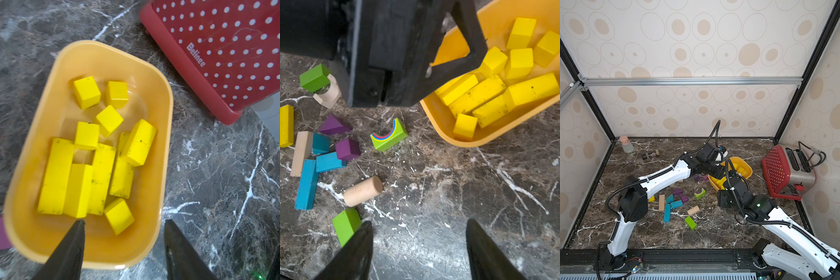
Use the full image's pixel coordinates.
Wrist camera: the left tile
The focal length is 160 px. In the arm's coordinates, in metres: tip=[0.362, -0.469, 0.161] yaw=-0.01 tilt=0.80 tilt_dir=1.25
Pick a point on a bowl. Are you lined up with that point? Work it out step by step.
Bowl: pixel (169, 101)
Spot straight below the gripper: (95, 206)
Gap right in the image ~ 0.093 m
Gap up in the image ~ 0.135 m
Image right, in the arm's axes = (cos(yaw), sin(yaw)) = (cos(-0.01), sin(-0.01)) = (1.000, -0.010)
Image up, in the arm's axes = (-sin(yaw), cos(yaw)) = (0.010, 1.000)
Move = gap right * image right + gap up * image up = 0.093 * (1.000, -0.010) + 0.135 * (0.010, 1.000) = (0.094, 0.134) m
Goal = tip + move = (0.362, -0.469) + (0.094, 0.134) = (0.456, -0.335) m
Length of the move = sqrt(0.094**2 + 0.134**2) = 0.164 m
Lined up (within 0.02 m)? 0.164 >= 0.02, so no
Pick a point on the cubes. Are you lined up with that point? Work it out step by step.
Cubes: pixel (87, 92)
Spot straight below the gripper: (95, 206)
Gap right in the image ~ -0.022 m
Gap up in the image ~ 0.148 m
Image right, in the arm's axes = (cos(yaw), sin(yaw)) = (cos(-0.01), sin(-0.01)) = (1.000, -0.010)
Image up, in the arm's axes = (-sin(yaw), cos(yaw)) = (0.010, 1.000)
Move = gap right * image right + gap up * image up = -0.022 * (1.000, -0.010) + 0.148 * (0.010, 1.000) = (-0.021, 0.148) m
Goal = tip + move = (0.362, -0.469) + (-0.021, 0.148) = (0.341, -0.321) m
Length of the move = sqrt((-0.021)**2 + 0.148**2) = 0.149 m
Lined up (within 0.02 m)? 0.149 >= 0.02, so no
